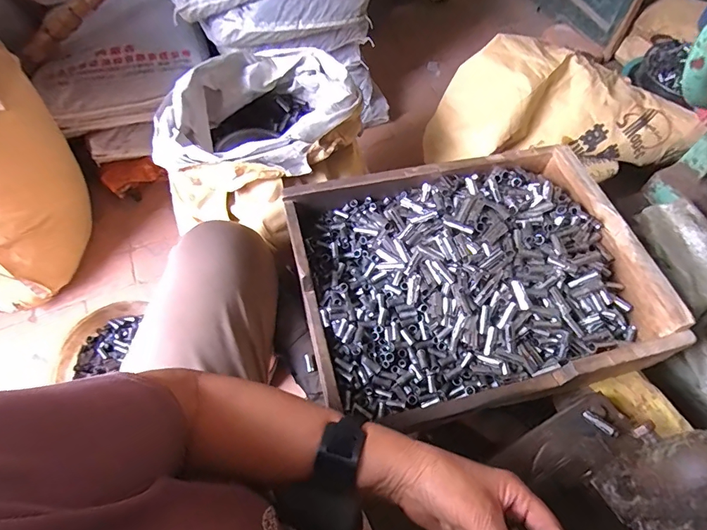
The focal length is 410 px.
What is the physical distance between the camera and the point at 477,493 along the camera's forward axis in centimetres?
31.5

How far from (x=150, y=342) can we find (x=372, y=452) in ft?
0.93

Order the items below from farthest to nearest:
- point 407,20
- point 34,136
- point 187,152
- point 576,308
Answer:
point 407,20, point 34,136, point 187,152, point 576,308

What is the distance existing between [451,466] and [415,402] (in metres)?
0.17

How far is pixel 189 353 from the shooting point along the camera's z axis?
49.0 centimetres

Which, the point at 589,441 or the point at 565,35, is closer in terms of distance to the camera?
the point at 589,441

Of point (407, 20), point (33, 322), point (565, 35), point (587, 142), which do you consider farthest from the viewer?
point (407, 20)

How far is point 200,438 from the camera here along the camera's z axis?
0.34 meters

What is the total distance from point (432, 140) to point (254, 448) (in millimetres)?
845

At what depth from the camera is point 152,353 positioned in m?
0.47

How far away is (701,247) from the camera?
59.6cm

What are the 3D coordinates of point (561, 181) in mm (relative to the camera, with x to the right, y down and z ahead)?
(319, -129, 629)

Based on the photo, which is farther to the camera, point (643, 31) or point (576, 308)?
point (643, 31)

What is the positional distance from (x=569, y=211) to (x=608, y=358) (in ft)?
0.69

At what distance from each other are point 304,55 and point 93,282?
72.6 cm

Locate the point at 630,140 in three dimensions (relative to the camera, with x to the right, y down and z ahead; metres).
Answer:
(0.574, -0.258, 0.845)

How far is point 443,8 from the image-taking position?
5.678 ft

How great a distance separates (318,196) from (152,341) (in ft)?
0.96

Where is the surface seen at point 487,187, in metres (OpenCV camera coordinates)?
(0.201, -0.116, 0.614)

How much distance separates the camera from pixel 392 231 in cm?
60.1

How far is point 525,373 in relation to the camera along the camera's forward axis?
524 millimetres

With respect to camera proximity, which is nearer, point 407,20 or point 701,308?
point 701,308

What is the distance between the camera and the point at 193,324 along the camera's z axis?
0.49 m
